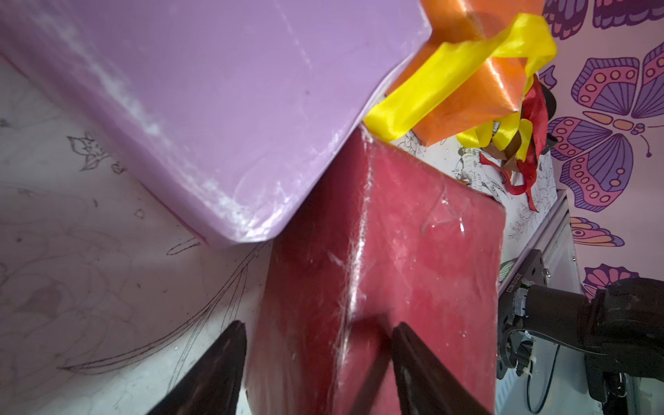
Projected onto the approach axis, the distance from the fingertips to the orange gift box at 489,95 comes to 11.2 cm.
Seen from the wrist camera, the lilac box at 224,95 is offset from the fingertips by 2.4 cm left.
The side-to-side move that centers the gripper on the orange gift box at 489,95 is 11.7 cm right.
The straight-line distance between the gripper tips and the dark red gift box at 386,251 is 4.2 cm.
Pointing the TCP at the lilac box at 224,95 means moving it in the image up.
Relative to where the jaws point in the wrist view, the orange gift box at 489,95 is 7.8 cm up.
